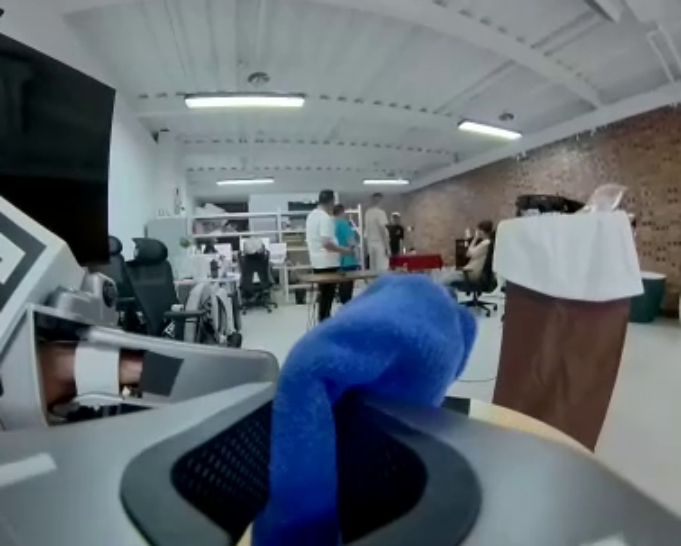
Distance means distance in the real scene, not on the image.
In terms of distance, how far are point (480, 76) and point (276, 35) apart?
236.4 cm

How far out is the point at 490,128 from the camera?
10.434 feet

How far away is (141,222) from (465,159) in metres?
5.716

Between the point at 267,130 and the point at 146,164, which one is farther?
the point at 267,130

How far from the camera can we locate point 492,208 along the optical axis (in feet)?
15.011

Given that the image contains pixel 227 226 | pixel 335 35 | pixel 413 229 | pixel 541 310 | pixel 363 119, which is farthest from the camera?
pixel 413 229

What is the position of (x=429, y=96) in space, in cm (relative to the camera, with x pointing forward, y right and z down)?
(311.4, 122.0, -228.4)

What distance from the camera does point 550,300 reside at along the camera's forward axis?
72.3 centimetres

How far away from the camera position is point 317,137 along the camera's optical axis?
418.3 centimetres

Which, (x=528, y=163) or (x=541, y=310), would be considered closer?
(x=541, y=310)

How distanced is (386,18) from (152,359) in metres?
2.780

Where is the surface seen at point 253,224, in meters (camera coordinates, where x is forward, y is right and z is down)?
(4.653, -1.563, -0.872)

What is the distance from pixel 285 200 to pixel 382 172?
2.010 metres

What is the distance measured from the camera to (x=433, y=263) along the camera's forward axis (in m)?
5.040

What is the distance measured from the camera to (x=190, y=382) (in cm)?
11.4

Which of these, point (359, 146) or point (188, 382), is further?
point (359, 146)

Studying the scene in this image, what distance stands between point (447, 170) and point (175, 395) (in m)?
5.992

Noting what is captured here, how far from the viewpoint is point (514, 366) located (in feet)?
2.795

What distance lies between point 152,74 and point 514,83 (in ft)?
13.686

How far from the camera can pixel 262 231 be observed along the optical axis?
15.322ft

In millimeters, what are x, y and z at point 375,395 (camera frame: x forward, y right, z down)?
(86, 12, 40)

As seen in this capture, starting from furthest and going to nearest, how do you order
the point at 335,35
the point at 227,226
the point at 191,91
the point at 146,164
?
1. the point at 227,226
2. the point at 146,164
3. the point at 191,91
4. the point at 335,35

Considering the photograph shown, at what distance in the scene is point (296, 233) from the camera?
478.8cm
